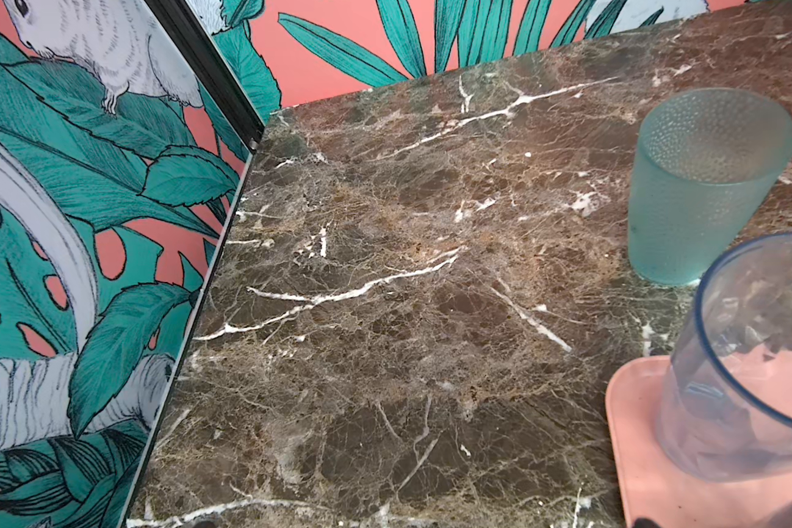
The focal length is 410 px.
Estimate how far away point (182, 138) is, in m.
0.518
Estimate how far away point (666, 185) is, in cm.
24.3
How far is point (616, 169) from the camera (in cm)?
39.4
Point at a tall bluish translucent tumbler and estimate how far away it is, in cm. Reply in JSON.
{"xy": [717, 137], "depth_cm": 24.4}
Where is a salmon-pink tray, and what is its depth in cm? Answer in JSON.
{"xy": [701, 511], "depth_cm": 24.9}
